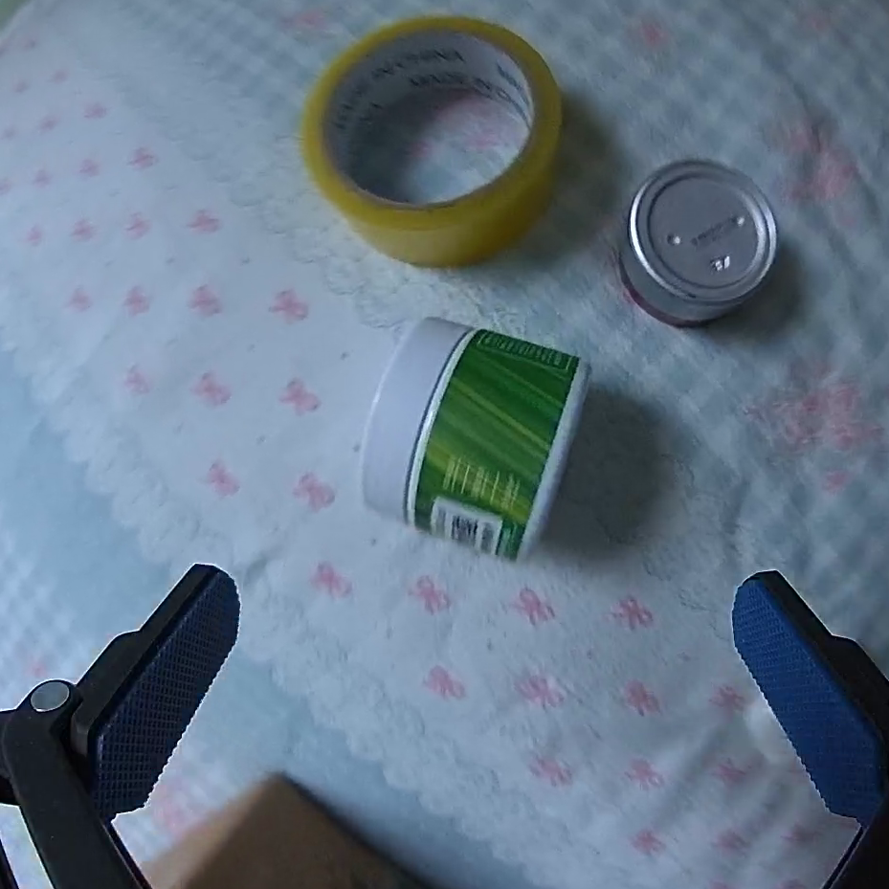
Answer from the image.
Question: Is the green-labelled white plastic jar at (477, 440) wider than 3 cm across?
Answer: Yes.

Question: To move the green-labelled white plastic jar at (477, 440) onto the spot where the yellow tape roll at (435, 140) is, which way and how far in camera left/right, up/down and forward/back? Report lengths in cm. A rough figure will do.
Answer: Left: 2 cm / up: 12 cm / forward: 7 cm.

